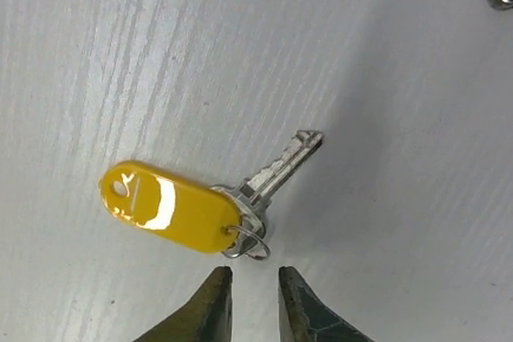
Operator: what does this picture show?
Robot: it shows a yellow key tag with a metal ring and silver key on a pale surface, with dark gripper fingers at the bottom.
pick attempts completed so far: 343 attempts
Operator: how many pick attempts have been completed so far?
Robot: 343 attempts
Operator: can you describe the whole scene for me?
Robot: a yellow plastic key tag with silver metal on its ring lies on a pale, wood-grained surface. two dark gripper fingers reach in from the bottom edge, and a bit of something shiny pokes in at the top right corner. the rest of the surface is bare, with a soft shadow on the right.
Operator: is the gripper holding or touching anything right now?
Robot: no, the gripper's jaws are open and empty.
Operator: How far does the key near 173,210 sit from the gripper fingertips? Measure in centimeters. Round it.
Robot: 4
